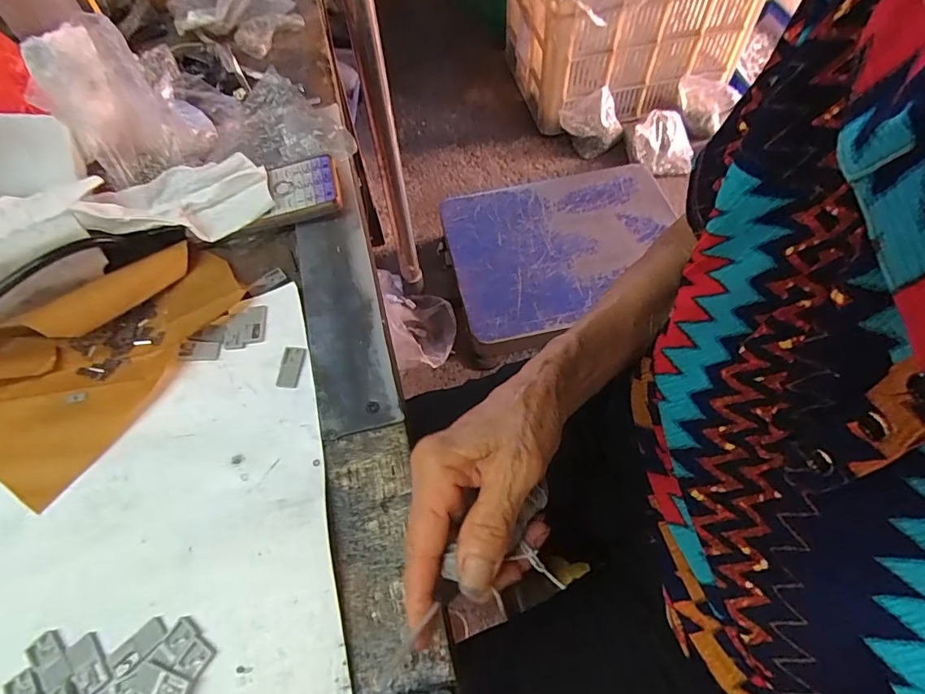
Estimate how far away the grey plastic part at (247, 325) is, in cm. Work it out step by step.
Edge pixels: (225, 327), (266, 327)
True size: about 2.9 cm
Size in pixels = 266 - 225 = 41 px
Focal length: about 510 px
Depth = focal length * true size / size in pixels = 510 * 2.9 / 41 = 36.1 cm
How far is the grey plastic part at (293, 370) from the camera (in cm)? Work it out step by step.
Edge pixels: (297, 347), (285, 388)
True size: about 2.9 cm
Size in pixels = sqrt((297 - 285)^2 + (388 - 347)^2) = 43 px
Depth = focal length * true size / size in pixels = 510 * 2.9 / 43 = 34.4 cm
